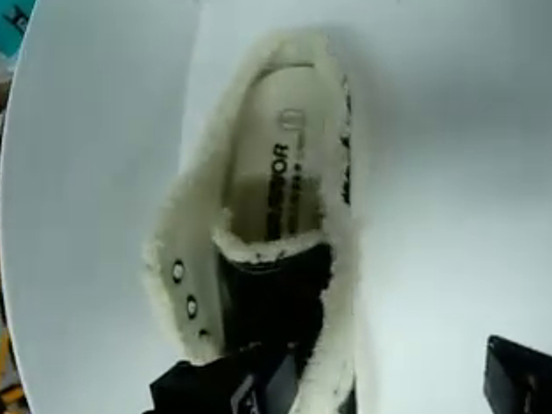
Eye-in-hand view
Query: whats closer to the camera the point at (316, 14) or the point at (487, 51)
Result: the point at (487, 51)
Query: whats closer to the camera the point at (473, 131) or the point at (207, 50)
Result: the point at (473, 131)
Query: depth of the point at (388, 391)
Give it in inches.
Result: roughly 7.9 inches
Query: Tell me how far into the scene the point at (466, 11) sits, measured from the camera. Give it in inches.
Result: roughly 7.4 inches
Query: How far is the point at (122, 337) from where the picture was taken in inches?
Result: roughly 7.0 inches
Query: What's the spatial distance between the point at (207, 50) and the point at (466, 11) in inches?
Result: roughly 6.7 inches
